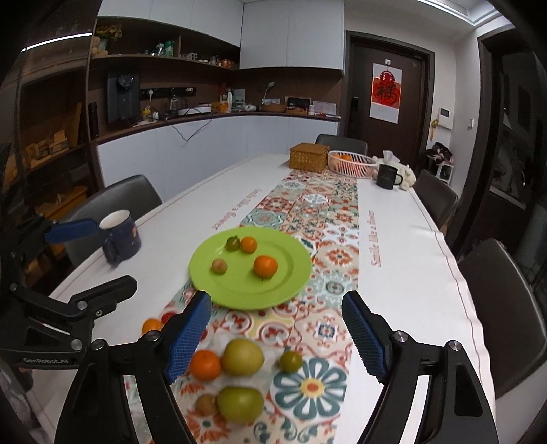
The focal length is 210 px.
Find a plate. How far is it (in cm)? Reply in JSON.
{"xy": [238, 289], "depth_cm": 33.6}
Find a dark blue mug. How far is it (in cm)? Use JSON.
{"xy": [122, 242], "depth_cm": 35.5}
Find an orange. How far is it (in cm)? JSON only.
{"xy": [204, 366], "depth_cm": 19.5}
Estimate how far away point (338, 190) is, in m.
0.750
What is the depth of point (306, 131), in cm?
181.0
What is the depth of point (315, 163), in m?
0.903
